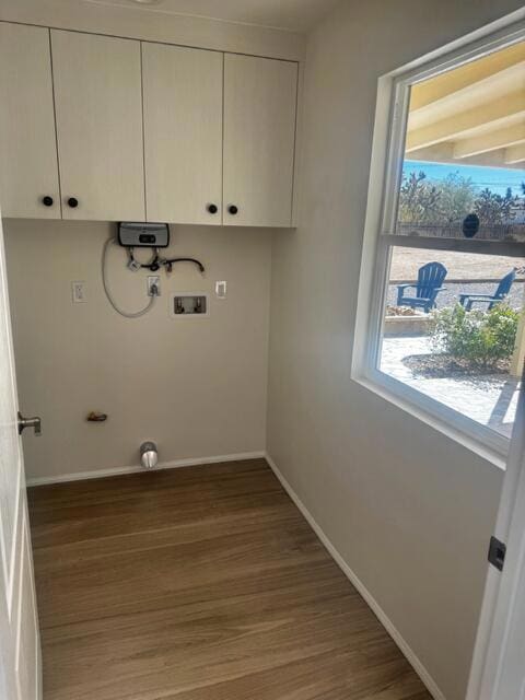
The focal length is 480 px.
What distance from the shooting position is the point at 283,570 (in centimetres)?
227

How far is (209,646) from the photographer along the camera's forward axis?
1.85 m

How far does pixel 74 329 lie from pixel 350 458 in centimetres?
170

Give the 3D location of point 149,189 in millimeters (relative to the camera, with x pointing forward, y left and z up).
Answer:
(2400, 569, 806)

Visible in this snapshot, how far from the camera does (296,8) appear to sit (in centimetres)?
213

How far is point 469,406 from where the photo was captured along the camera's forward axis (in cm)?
158

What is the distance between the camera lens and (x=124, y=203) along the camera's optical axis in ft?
7.81

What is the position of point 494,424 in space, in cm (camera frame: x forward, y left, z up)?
(148, -72, -23)

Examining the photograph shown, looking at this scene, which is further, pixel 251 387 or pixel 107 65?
pixel 251 387

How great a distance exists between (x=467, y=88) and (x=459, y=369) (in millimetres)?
914

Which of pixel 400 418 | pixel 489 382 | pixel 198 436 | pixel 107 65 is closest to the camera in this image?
pixel 489 382

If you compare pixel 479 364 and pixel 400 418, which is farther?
pixel 400 418

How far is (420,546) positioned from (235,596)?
2.85ft

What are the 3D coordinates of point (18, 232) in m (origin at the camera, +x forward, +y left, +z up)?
(2.54, 1.30, 0.63)

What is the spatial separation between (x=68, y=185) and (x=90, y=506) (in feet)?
5.67

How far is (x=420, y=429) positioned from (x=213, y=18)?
2.10 m

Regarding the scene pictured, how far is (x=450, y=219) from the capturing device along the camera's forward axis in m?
1.63

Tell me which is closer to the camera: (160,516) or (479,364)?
(479,364)

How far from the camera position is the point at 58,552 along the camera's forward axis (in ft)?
7.64

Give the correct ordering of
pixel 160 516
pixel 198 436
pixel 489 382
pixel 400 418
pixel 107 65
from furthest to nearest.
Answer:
pixel 198 436
pixel 160 516
pixel 107 65
pixel 400 418
pixel 489 382

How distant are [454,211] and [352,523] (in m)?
1.41

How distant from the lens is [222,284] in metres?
2.98

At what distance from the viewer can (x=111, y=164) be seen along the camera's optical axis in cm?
231
